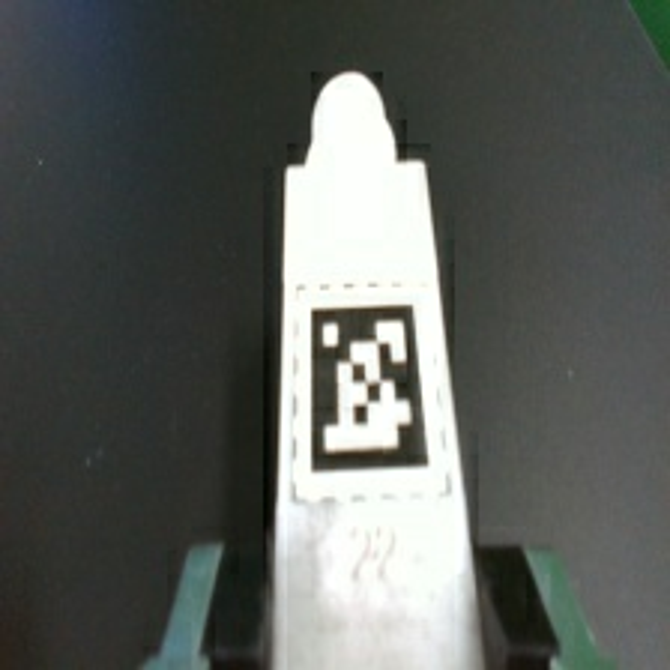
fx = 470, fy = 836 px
Is the camera closer to point (4, 327) than to point (587, 611)? (yes/no) No
Depth estimate for point (524, 521), please. 11 cm
What depth does the camera see point (650, 503) at? 11 cm
Say the depth of point (109, 357). 12 cm
Report the depth value at point (587, 581). 10 cm
Tell me the distance from the viewpoint to point (58, 477). 11 cm
Measure how far point (650, 503) and point (58, 477) are from each other. 14 cm
